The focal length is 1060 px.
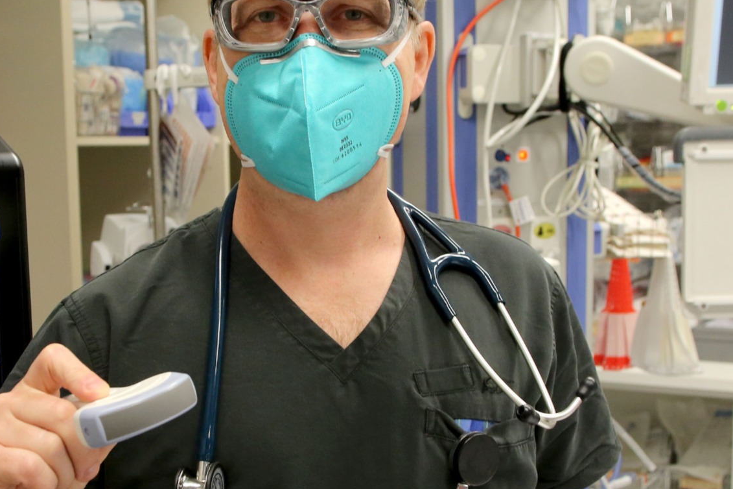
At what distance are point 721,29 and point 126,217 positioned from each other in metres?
1.57

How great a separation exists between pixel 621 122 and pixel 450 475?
116 inches

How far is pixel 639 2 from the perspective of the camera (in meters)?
3.87

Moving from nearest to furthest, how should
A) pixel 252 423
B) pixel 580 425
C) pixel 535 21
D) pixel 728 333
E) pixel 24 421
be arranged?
pixel 24 421
pixel 252 423
pixel 580 425
pixel 535 21
pixel 728 333

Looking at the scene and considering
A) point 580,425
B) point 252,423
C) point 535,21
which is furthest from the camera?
point 535,21

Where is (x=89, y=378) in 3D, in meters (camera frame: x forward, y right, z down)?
(0.79, -0.21, 0.10)

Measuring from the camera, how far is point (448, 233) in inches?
50.0

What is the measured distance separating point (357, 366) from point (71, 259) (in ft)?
5.83

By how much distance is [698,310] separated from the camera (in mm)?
1842

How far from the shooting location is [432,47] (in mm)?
1273

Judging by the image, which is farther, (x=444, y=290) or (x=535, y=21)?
(x=535, y=21)

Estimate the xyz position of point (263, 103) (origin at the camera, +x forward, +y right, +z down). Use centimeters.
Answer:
(111, -11, -15)

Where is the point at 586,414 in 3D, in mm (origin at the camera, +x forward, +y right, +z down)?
(1288, 261, 204)

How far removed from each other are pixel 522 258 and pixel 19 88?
6.12ft

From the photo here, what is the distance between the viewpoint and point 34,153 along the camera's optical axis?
8.93 ft

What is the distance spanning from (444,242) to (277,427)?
0.31m

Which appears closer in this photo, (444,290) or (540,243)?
(444,290)

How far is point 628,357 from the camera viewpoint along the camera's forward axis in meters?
3.11

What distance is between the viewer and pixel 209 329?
1.09m

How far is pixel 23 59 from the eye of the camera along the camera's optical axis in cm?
274

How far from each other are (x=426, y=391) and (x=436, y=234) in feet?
0.67

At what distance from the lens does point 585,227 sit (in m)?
2.52

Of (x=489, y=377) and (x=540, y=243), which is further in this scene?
(x=540, y=243)
